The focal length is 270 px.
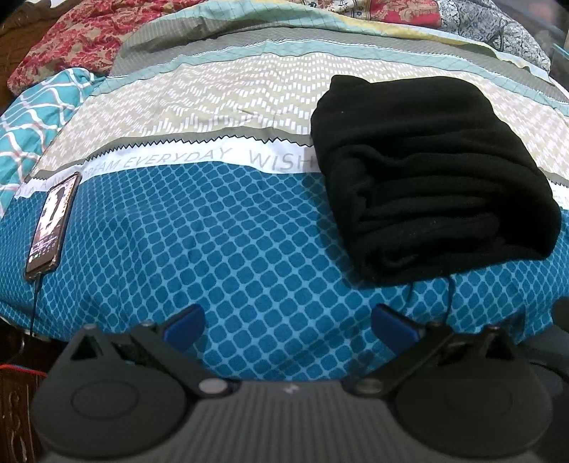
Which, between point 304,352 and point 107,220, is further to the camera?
point 107,220

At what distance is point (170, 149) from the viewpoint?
0.263 m

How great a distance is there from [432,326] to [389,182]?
9.8 cm

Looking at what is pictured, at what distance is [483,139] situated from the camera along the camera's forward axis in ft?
0.504

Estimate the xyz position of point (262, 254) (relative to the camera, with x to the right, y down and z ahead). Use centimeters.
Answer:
(-2.0, 0.7, 18.4)

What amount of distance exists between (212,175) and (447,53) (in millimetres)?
588

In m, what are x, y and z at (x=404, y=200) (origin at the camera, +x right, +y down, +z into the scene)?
(0.070, -0.027, 0.151)

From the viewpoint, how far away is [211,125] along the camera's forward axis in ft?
0.902

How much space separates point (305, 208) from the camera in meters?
0.210

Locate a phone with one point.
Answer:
[53, 228]

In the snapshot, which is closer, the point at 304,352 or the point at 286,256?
the point at 304,352

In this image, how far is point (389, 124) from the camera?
0.166 metres

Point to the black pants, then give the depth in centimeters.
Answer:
(426, 174), 15.2 centimeters

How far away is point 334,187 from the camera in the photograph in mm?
165

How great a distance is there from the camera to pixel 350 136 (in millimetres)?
169

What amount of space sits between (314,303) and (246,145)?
0.568ft

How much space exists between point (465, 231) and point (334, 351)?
0.114 metres

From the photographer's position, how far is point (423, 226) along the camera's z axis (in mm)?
145
